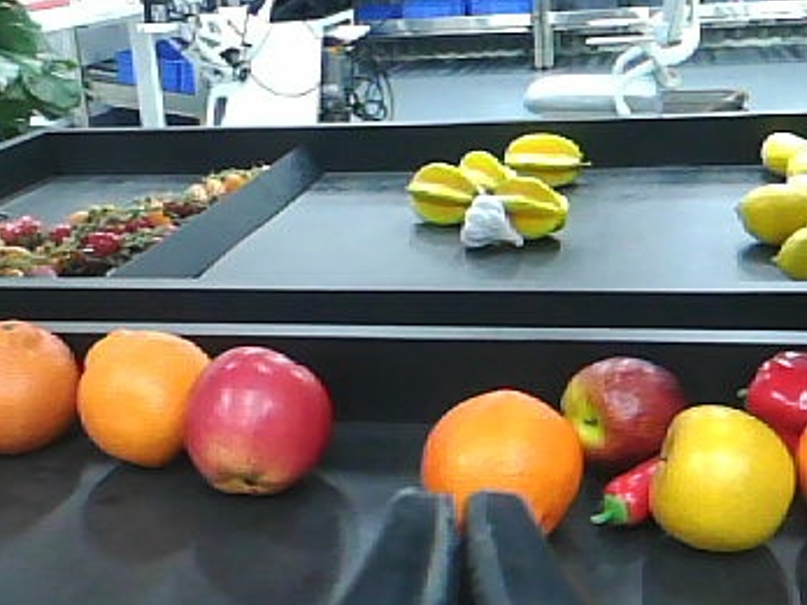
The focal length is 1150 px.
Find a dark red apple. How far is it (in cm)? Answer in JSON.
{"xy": [256, 408], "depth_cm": 72.4}
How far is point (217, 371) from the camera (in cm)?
74.5
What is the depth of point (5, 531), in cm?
73.4
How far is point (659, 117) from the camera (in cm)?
154.5
